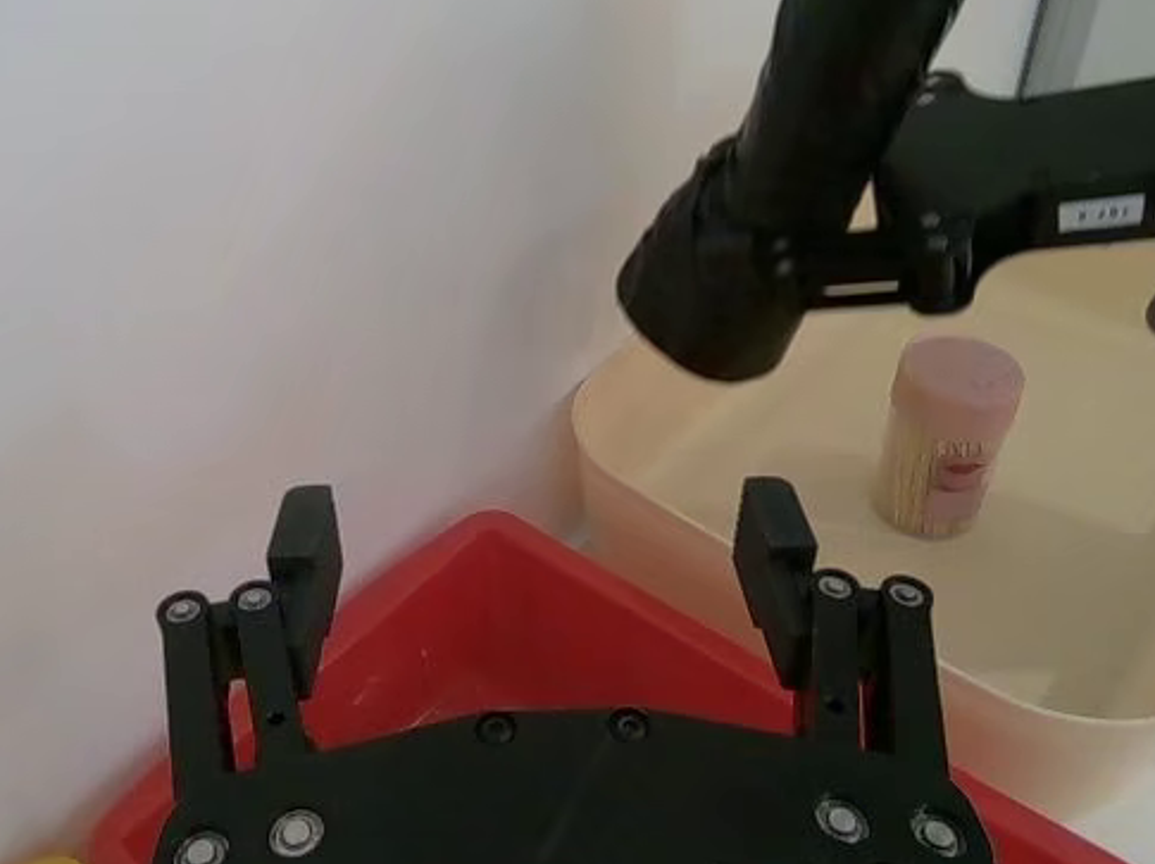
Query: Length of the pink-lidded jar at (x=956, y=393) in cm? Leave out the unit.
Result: 9.5
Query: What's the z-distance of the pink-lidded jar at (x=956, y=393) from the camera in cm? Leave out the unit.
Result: 39.1
